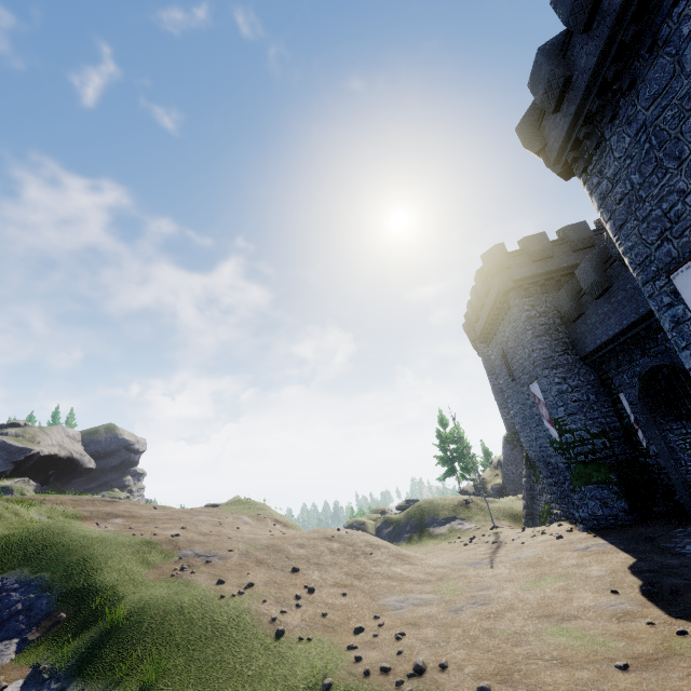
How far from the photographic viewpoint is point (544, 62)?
1205 centimetres

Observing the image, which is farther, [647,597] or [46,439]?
[46,439]

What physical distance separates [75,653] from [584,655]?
13560 millimetres

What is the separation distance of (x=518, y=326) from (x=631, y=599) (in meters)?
16.5

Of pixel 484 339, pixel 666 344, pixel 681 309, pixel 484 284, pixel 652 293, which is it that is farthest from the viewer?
pixel 484 339

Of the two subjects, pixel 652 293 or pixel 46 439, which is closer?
pixel 652 293

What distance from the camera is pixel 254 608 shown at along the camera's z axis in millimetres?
11531

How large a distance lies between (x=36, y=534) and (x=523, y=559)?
23.2m

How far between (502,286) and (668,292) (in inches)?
502

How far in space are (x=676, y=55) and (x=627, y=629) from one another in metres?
13.8

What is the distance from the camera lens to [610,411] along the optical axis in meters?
19.5

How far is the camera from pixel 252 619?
11.0m

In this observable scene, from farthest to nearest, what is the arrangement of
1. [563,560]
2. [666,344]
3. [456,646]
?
1. [666,344]
2. [563,560]
3. [456,646]

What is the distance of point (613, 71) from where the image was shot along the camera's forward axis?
33.1ft

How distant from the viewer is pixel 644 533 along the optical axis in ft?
47.9

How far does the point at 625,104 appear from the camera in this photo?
1037cm

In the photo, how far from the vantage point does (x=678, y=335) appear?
1051 cm

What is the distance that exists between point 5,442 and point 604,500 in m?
71.0

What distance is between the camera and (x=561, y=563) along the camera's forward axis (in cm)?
1303

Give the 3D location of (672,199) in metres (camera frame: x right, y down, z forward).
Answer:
(9.09, -4.07, 9.62)

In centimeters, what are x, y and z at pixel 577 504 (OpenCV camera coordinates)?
(1232, 847, 1838)

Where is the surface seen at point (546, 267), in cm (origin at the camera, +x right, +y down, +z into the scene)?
(1312, -510, 2252)

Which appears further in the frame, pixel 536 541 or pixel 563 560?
pixel 536 541
